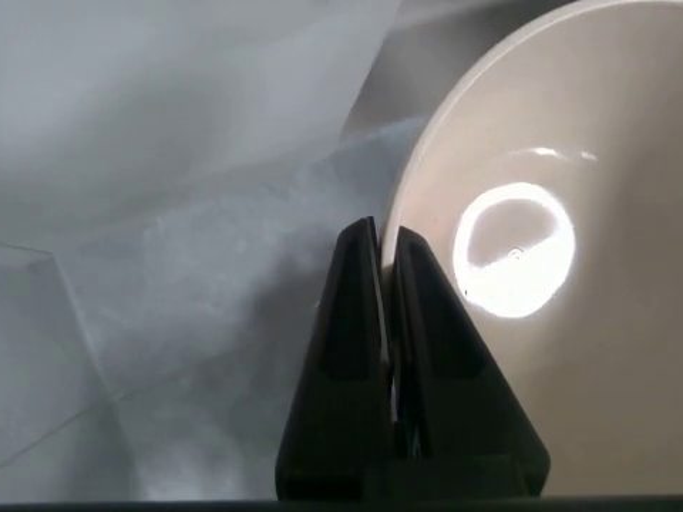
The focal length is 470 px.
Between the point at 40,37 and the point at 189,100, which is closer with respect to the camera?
the point at 40,37

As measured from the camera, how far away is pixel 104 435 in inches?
26.31

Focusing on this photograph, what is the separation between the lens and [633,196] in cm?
16.6

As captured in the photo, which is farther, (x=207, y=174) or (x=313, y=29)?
(x=207, y=174)

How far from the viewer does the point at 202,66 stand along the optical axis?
1.019 ft

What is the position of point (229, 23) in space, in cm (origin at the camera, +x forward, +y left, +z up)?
(27.4, 6.5, 13.6)

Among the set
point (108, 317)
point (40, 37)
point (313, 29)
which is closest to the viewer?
point (40, 37)

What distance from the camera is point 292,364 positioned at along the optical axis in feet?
2.596

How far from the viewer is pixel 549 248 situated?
176mm

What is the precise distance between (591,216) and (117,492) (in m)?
0.714

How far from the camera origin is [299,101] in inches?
17.34

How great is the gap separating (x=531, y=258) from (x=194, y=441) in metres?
0.733

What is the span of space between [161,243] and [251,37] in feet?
1.714

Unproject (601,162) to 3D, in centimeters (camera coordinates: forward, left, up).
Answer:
(16.3, -9.2, 3.3)

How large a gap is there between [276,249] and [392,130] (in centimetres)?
28.8

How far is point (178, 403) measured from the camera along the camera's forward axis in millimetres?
756

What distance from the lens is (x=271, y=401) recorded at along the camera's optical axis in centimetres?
79.0
